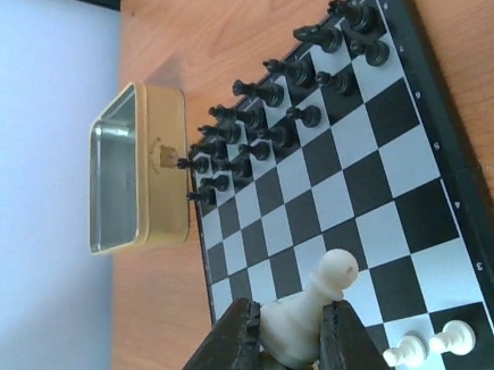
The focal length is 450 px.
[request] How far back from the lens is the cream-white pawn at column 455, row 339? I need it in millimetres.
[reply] Looks like 210 mm.
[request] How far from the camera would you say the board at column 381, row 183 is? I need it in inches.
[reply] The depth is 10.3 in.
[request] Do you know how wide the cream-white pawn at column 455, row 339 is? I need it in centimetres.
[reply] Best guess: 1.5 cm.
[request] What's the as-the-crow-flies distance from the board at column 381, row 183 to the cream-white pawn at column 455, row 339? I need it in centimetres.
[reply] It's about 9.3 cm.
